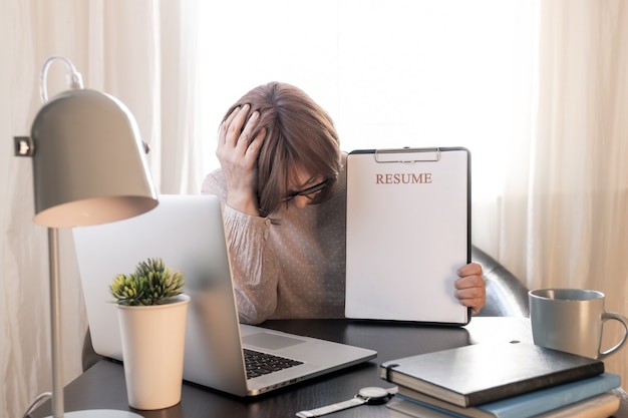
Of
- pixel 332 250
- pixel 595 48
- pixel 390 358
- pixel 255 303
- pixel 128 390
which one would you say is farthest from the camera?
pixel 595 48

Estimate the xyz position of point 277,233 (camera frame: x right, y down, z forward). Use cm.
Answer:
(-8, 6, 158)

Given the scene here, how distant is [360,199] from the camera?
125 cm

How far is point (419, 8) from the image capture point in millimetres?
2025

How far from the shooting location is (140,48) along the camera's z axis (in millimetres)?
2076

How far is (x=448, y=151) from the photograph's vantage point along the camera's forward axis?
121 cm

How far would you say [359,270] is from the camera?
4.09ft

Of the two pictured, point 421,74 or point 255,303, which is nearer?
point 255,303

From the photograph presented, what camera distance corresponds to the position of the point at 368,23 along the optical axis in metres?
2.05

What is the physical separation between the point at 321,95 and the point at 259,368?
4.28ft

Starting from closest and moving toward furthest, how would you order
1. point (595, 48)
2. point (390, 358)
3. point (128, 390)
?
point (128, 390) → point (390, 358) → point (595, 48)

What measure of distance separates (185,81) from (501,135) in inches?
37.7

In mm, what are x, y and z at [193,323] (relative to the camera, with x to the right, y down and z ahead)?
(-148, 140, 843)

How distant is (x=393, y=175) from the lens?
1241 millimetres

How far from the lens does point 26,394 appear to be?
6.75 ft

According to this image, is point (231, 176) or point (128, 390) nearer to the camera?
point (128, 390)

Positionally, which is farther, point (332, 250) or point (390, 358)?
point (332, 250)

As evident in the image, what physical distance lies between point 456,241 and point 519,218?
2.97 ft

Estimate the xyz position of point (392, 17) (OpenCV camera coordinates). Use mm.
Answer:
(233, -567, 2039)

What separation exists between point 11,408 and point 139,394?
1.48 meters

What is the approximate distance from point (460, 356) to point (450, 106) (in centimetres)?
135

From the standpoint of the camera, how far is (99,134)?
0.61 meters

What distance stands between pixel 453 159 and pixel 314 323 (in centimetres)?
38
